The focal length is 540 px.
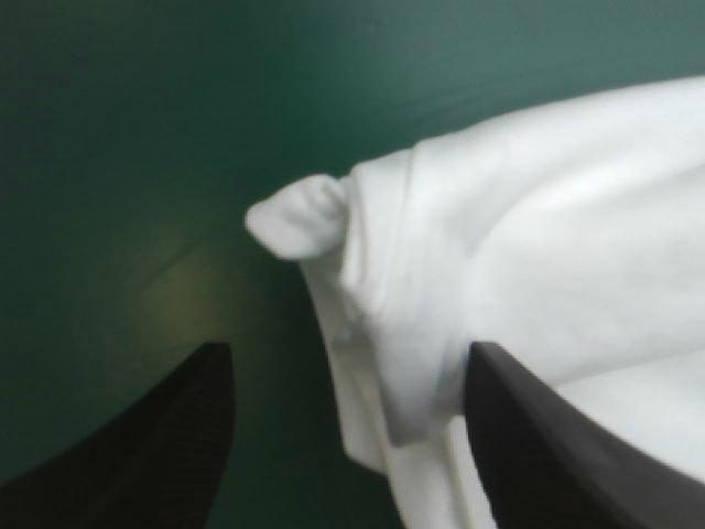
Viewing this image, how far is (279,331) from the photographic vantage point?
0.585 feet

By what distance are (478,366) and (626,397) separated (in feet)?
0.244

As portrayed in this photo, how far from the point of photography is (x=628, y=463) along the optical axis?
7.3cm

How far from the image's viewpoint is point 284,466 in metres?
0.187

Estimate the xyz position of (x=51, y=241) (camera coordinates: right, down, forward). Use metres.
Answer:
(-0.096, 0.001, 0.178)

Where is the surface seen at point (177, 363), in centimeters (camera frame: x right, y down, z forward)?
(-5.6, 4.2, 18.1)

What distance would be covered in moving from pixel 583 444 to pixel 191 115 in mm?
139

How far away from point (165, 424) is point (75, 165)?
11.9cm

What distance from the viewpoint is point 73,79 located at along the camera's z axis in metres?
0.169

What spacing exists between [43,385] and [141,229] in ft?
0.213

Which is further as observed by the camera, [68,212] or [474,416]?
[68,212]

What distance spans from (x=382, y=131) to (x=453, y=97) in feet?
0.076

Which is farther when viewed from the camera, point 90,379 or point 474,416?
point 90,379

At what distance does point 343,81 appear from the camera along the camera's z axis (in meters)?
0.164

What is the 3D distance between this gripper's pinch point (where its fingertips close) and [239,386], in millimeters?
74

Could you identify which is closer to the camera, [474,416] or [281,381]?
[474,416]

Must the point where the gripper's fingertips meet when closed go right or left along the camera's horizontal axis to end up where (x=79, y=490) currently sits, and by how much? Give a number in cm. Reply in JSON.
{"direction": "left", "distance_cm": 3.4}

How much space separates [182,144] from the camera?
6.70 inches

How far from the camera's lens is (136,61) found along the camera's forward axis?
167mm

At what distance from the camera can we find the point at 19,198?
176mm

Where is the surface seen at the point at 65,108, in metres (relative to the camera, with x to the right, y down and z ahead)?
(-0.087, -0.040, 0.171)

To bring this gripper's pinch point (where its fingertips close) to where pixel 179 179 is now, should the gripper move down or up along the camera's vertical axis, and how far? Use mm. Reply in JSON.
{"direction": "up", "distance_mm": 50}

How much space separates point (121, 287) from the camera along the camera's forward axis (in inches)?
7.05

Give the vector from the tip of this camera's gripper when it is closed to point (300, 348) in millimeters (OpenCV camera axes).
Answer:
(-17, 5, 59)

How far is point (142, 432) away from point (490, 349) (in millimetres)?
67
